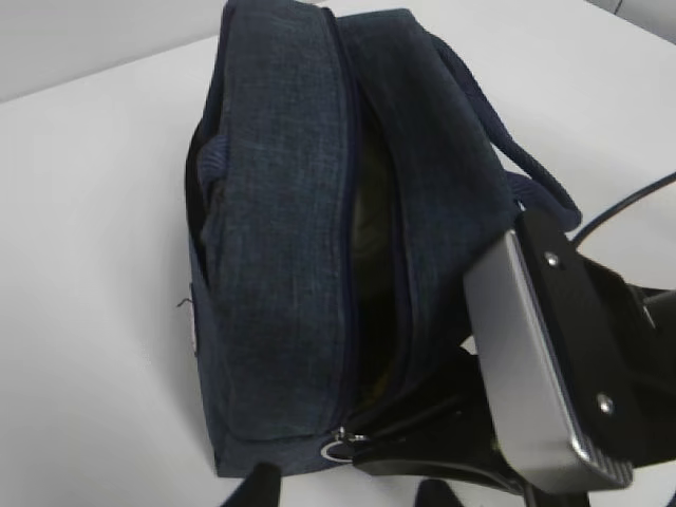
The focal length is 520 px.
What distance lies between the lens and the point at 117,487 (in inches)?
10.89

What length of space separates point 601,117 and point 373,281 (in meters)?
0.40

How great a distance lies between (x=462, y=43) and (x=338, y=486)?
1.508 ft

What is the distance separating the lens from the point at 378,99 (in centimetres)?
23.2

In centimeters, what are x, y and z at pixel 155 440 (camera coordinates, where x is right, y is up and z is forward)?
(-10.2, -11.4, 29.2)

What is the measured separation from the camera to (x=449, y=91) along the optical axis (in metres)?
0.23

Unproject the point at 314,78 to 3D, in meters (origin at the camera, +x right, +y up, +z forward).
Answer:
(-0.010, 0.066, 0.217)

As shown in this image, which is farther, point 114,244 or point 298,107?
point 114,244

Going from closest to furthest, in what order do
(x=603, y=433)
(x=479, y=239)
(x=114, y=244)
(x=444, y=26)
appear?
(x=603, y=433) < (x=479, y=239) < (x=114, y=244) < (x=444, y=26)

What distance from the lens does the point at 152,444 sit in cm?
29.1

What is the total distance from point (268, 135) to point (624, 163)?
379 mm

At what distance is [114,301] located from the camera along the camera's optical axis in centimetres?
34.3

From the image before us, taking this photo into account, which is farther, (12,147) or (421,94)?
(12,147)

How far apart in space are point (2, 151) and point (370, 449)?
37.6cm

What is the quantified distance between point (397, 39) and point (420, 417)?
172mm

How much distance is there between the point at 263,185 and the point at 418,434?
12.1cm

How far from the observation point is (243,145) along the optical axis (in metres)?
0.20

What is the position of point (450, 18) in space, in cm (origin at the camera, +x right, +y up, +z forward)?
(12.7, 24.6, 59.1)

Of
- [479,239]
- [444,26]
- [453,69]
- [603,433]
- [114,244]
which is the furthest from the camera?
[444,26]

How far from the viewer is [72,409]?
0.980ft

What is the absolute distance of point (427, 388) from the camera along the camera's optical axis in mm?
215

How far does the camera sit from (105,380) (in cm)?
31.1

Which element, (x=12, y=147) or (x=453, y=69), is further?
(x=12, y=147)
